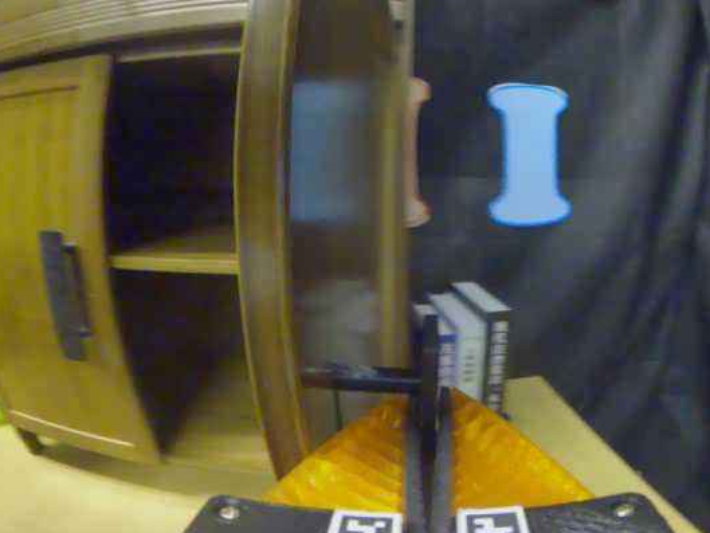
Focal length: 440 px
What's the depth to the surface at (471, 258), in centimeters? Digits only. 84.5
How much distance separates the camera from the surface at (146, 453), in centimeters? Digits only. 46.4
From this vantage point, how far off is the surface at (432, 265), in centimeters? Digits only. 84.8
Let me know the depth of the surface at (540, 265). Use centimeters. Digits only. 83.9
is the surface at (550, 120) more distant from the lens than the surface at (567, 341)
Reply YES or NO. NO
